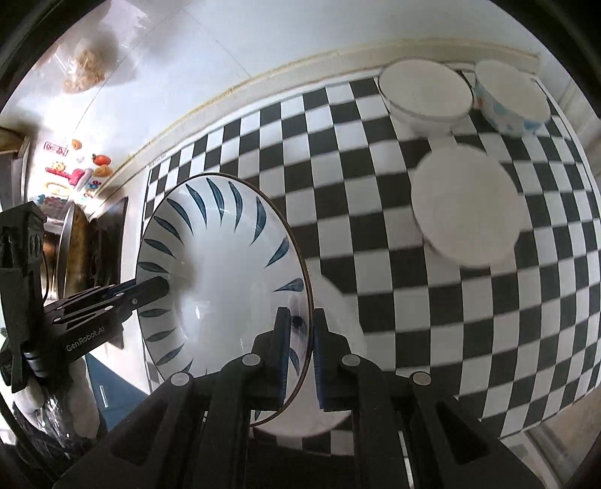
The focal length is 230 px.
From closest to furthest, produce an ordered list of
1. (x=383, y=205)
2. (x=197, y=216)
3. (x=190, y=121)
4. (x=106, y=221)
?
(x=197, y=216), (x=383, y=205), (x=190, y=121), (x=106, y=221)

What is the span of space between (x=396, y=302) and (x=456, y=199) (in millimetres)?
133

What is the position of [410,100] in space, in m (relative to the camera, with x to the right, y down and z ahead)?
(0.132, -0.184, 0.201)

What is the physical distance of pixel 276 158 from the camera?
33.4 cm

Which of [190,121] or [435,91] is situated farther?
[190,121]

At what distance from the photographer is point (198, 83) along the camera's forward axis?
286 mm

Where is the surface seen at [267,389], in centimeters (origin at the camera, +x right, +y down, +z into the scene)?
(-1.1, 4.6, 6.9)

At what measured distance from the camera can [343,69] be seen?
296 mm

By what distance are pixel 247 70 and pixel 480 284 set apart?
0.460 metres

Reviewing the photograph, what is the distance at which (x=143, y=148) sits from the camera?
43.4 centimetres

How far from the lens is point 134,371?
41.7 cm

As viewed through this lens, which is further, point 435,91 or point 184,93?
point 184,93

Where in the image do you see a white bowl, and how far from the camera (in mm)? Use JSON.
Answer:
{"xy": [465, 211], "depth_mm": 176}

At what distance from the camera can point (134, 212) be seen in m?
0.502

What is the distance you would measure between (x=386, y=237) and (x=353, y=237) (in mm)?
41

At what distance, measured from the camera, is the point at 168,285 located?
20.2cm

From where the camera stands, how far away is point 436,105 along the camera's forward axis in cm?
18.8

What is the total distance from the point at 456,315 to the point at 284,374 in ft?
0.761

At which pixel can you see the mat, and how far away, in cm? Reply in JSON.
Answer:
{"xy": [375, 188], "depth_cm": 27.0}
